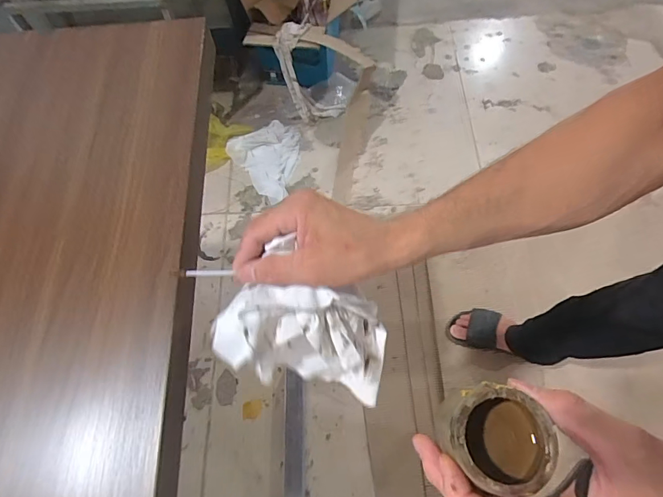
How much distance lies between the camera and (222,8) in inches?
53.16

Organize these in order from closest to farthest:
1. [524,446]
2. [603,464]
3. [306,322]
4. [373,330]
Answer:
[603,464], [524,446], [306,322], [373,330]

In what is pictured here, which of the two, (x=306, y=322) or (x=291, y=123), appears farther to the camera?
(x=291, y=123)

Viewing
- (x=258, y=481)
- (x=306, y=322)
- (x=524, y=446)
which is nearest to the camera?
(x=524, y=446)

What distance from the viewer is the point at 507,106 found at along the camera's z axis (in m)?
1.494

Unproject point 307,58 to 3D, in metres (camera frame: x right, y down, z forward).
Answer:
(-0.080, -0.629, 1.381)

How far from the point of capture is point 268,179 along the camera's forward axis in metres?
1.350

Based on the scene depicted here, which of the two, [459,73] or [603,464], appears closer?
[603,464]

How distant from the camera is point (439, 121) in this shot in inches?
57.97

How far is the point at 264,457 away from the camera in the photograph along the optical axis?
3.516ft

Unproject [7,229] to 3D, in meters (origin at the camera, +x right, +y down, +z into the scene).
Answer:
(-0.482, -0.028, 0.618)

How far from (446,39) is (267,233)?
1643 millimetres

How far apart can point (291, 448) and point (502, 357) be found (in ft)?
1.940

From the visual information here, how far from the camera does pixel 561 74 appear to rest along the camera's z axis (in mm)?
1542

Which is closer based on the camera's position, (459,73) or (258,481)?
(258,481)

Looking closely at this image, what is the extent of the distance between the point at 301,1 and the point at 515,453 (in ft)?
5.140

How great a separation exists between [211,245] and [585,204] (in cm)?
110.7

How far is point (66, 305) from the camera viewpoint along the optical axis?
72.4 centimetres

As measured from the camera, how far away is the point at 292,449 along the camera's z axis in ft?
3.442

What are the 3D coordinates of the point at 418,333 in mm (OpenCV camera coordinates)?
(232, 226, 1111)

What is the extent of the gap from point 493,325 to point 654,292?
1.569ft

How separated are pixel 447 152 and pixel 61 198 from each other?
3.790 feet

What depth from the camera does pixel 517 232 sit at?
0.345 m
